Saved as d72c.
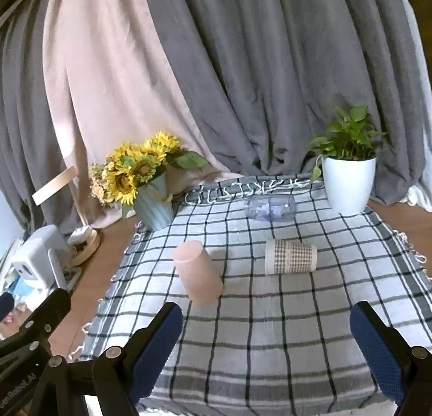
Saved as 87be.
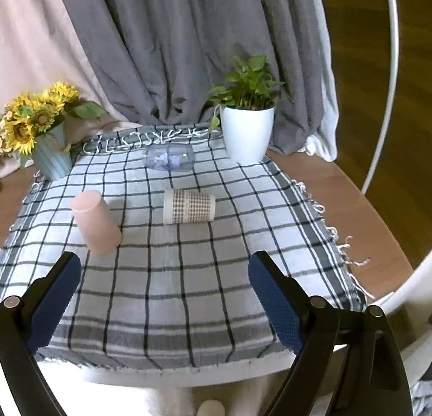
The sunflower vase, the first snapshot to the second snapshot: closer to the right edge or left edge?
left edge
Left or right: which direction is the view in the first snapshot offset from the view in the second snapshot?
left
